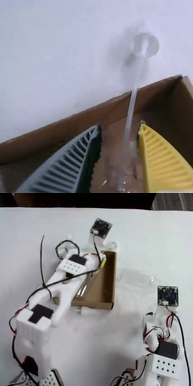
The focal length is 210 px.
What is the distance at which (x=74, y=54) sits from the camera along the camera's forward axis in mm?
214

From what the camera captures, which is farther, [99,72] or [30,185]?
[99,72]

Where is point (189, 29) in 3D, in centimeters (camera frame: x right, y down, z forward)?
(9.1, -6.5, 19.7)

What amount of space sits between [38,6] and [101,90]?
12.1 centimetres

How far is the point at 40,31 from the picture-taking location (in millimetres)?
226

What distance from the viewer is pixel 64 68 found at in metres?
0.211

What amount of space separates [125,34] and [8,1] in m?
0.139

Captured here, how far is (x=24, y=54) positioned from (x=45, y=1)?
65mm

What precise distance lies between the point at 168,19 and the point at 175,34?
0.019 meters

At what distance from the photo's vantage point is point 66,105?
20.2 cm

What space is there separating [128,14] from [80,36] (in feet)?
0.177

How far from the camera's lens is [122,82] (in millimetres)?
199

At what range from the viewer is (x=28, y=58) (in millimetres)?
220

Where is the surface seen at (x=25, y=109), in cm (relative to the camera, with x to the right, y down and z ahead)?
(-6.9, 1.2, 20.8)

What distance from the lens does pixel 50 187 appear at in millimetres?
86

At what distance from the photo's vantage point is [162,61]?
19.5 cm

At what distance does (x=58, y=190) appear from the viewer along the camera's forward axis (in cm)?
8.4

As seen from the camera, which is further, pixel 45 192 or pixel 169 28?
pixel 169 28

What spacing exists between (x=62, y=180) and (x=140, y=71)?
5.37 inches

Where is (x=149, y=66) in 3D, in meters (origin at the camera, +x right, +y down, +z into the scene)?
(0.051, -0.029, 0.196)

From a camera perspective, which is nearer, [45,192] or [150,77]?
[45,192]
